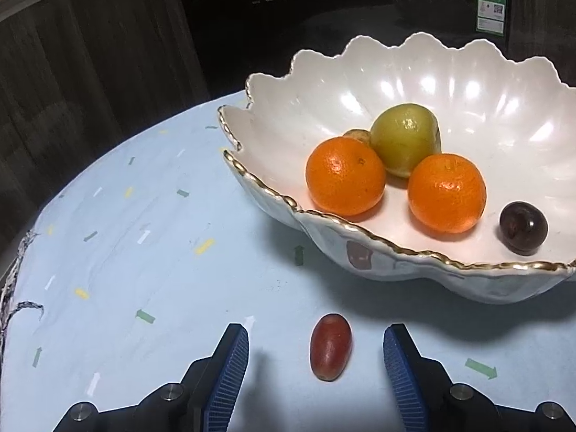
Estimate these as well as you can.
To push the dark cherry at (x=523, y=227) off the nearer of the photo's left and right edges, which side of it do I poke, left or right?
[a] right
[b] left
[b] left
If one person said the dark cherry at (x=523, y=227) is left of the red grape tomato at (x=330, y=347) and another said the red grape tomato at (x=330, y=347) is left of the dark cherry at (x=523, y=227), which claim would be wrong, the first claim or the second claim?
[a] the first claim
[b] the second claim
[a] the first claim
